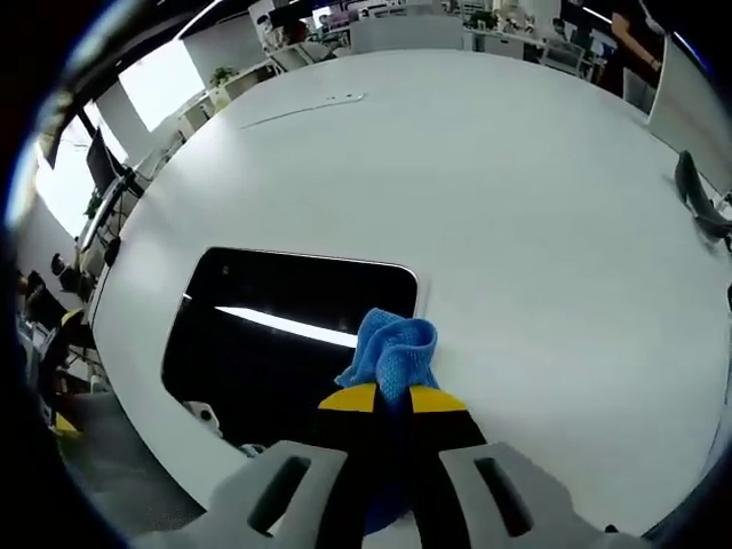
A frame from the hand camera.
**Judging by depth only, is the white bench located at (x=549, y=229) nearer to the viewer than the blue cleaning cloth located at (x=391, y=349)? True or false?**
False.

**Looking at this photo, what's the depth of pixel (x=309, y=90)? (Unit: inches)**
17 inches or so.

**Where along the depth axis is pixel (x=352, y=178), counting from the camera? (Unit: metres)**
About 0.22 metres.

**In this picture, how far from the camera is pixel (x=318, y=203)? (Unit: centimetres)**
Pixel (x=318, y=203) sits about 21 centimetres away.

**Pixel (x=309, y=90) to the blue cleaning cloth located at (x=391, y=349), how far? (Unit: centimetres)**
Estimated: 62 centimetres.

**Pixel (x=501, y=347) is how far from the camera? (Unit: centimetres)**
About 13 centimetres from the camera.

